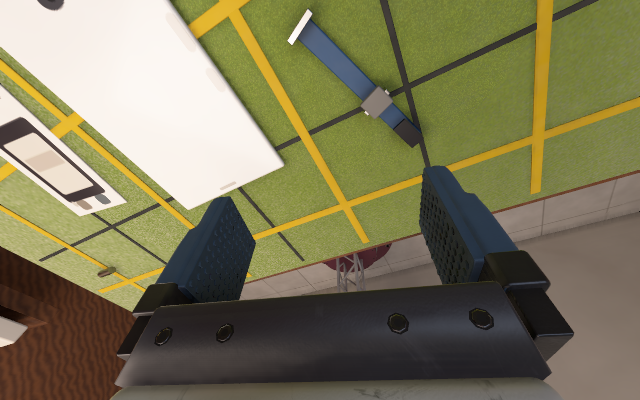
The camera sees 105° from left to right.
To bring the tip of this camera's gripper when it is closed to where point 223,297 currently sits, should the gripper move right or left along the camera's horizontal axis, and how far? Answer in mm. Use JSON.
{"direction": "left", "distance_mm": 47}

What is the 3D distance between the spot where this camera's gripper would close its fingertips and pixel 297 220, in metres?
0.377

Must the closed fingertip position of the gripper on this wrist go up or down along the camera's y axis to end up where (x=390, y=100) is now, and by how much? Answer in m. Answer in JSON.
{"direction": "up", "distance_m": 0.138}

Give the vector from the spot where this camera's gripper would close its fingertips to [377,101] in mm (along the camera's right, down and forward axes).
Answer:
(72, -137, 197)

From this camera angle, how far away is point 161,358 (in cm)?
6.1

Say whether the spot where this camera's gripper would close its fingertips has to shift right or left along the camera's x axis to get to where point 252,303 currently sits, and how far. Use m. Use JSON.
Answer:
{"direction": "left", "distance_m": 0.023}

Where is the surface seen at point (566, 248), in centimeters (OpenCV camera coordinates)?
(144.3, 28.4, 144.0)

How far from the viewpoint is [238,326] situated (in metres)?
0.064

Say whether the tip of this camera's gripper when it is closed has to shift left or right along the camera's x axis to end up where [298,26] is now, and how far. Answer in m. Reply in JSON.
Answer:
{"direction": "left", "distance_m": 0.029}

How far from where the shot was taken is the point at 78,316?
130.3 cm

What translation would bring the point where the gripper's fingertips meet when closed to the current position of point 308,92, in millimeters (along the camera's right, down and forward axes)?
(-20, -157, 215)

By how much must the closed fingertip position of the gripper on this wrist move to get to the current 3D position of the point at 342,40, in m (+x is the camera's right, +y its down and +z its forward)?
(0.024, -0.204, 0.174)

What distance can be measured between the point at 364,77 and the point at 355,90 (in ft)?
0.064

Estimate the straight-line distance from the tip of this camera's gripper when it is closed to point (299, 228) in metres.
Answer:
0.398

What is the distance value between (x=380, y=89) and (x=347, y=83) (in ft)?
0.149

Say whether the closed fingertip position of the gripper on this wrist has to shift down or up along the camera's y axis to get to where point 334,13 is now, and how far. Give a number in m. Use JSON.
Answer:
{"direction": "up", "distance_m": 0.224}

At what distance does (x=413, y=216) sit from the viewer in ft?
1.611

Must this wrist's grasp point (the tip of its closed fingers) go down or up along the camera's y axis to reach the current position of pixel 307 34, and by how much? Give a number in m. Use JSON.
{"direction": "up", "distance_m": 0.206}

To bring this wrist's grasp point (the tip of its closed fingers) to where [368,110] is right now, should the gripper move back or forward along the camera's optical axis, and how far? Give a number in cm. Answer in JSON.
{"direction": "forward", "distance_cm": 20.5}

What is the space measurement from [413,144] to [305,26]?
215mm
